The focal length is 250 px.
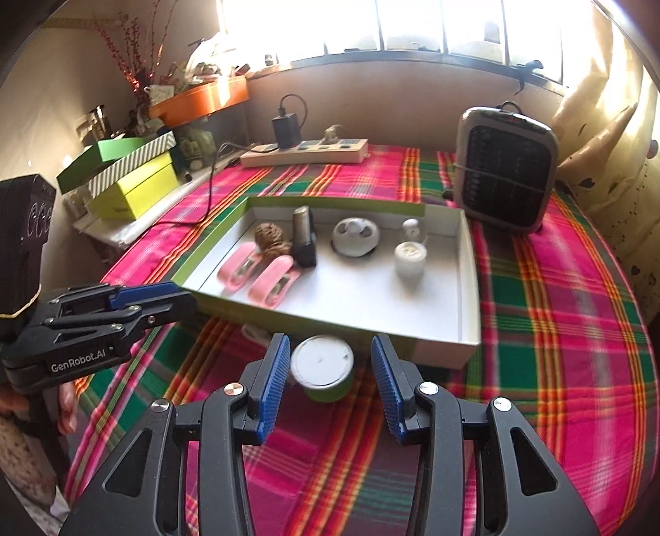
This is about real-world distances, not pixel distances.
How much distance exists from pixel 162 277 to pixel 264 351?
0.179m

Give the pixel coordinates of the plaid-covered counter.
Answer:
[557,330]

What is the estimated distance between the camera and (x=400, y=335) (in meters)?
0.136

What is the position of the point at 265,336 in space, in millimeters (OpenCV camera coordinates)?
(-46, 43, 177)

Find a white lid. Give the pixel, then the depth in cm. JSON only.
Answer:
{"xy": [323, 368], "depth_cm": 13.1}

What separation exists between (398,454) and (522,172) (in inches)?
10.48

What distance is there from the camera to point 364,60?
40.5 centimetres

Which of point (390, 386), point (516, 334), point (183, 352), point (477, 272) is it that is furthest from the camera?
point (477, 272)

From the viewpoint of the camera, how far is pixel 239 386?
7.7 centimetres

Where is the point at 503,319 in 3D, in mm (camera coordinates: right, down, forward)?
(140, 34, 166)

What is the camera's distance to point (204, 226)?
32.0 cm

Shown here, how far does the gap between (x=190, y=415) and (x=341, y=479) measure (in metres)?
0.099

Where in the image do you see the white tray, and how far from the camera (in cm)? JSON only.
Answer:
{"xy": [454, 349], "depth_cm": 13.0}

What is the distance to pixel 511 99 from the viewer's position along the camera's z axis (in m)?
0.320

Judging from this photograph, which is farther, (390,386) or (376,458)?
(376,458)

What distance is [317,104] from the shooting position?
1.697 ft

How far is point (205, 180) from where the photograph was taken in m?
0.484

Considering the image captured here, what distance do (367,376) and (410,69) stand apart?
0.570 meters

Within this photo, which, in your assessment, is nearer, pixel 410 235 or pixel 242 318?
pixel 242 318

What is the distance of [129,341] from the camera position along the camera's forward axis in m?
0.096
